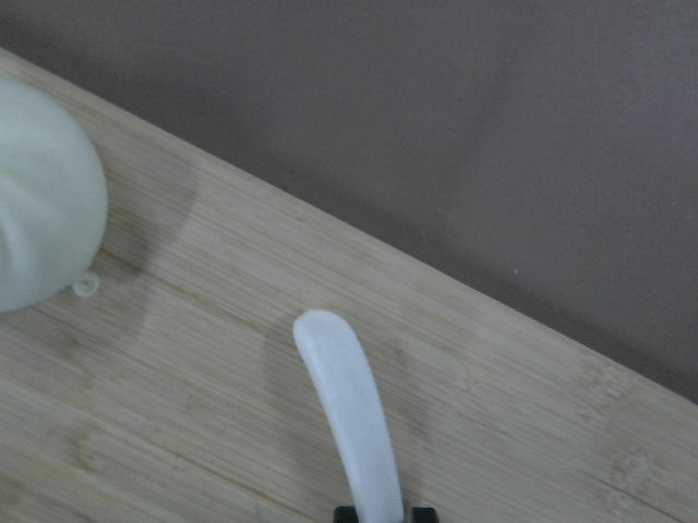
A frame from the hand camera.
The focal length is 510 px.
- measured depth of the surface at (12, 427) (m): 0.155
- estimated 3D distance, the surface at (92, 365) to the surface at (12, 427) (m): 0.033
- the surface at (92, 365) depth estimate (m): 0.153
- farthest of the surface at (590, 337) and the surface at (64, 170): surface at (590, 337)
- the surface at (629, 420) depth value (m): 0.156
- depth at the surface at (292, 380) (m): 0.154
